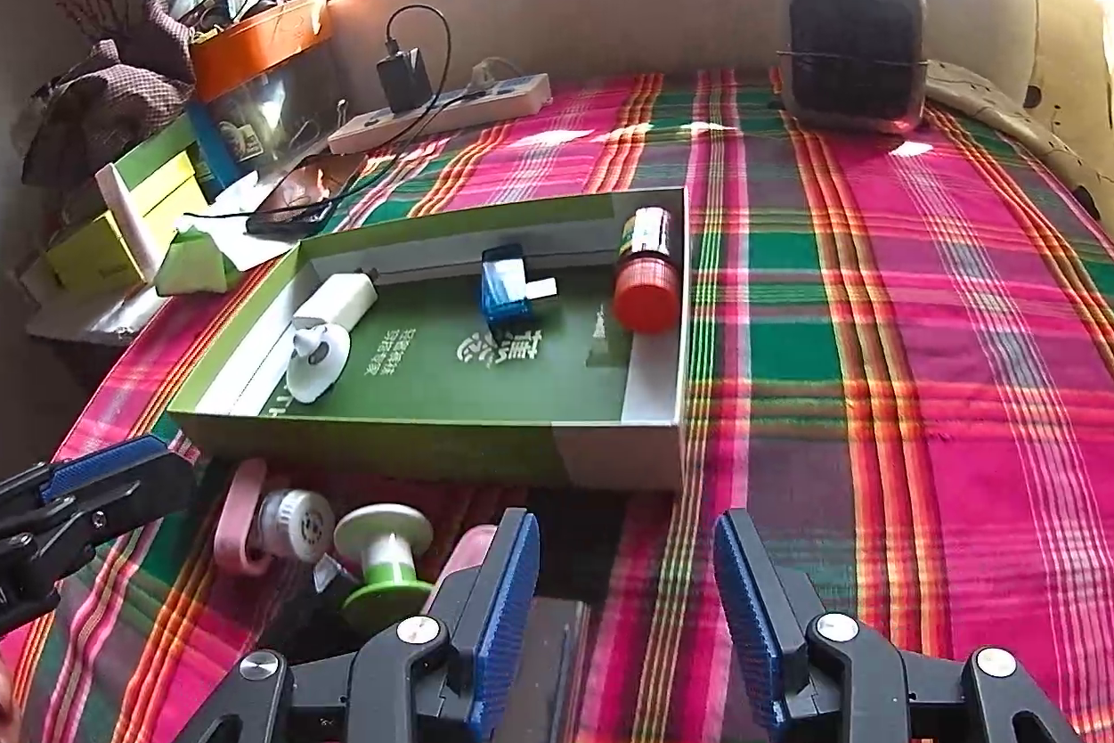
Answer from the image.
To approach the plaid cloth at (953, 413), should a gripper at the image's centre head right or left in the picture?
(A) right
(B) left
A
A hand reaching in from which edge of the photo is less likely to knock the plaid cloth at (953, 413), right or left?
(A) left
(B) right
A
